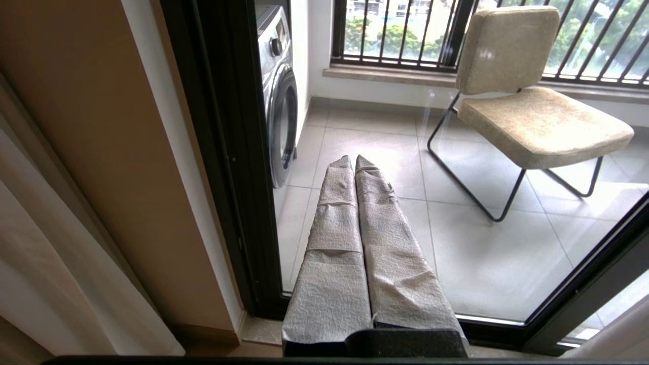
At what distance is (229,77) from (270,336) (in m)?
0.88

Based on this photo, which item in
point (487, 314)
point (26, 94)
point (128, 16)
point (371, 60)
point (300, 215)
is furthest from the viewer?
point (371, 60)

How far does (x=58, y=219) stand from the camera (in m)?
0.58

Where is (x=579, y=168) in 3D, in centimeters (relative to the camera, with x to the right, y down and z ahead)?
(142.9, -14.3, 190.0)

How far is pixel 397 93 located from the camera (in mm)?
2184

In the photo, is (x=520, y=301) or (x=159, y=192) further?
(x=520, y=301)

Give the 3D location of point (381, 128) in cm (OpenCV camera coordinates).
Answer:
(32.4, -40.6, 211.2)

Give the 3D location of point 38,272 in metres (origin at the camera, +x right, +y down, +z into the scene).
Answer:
(-0.549, 0.149, 0.608)

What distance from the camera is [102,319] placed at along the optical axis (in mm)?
758

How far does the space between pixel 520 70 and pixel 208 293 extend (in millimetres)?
1803

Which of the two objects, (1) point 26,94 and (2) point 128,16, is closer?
(2) point 128,16

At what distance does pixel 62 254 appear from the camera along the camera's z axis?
0.62m

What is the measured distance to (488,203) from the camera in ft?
5.55

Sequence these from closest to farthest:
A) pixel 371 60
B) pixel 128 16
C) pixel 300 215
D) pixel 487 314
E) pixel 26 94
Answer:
pixel 128 16 < pixel 26 94 < pixel 487 314 < pixel 300 215 < pixel 371 60

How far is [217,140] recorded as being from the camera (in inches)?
26.28

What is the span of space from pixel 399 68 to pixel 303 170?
100.2 cm

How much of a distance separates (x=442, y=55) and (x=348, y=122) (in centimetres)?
75.6

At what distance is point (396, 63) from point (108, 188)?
1961 millimetres

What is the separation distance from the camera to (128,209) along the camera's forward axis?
2.241 ft

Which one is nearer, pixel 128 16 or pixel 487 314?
pixel 128 16

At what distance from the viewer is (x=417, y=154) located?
6.395 ft

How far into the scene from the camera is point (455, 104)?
178.7 cm

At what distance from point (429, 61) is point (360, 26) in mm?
505
